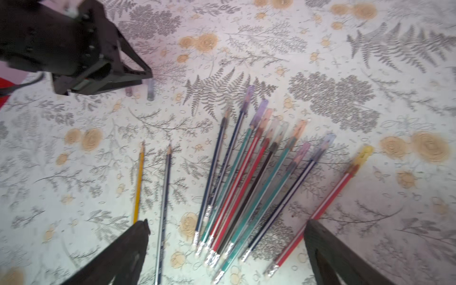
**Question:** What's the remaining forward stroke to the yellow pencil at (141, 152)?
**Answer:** 15.2 cm

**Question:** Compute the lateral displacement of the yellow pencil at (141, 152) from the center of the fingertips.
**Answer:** Left 13.2 cm

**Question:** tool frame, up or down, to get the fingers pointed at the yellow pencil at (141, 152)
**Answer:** Down

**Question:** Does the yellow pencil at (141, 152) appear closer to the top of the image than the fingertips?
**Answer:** Yes

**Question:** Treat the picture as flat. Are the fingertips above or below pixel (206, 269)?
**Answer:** Above

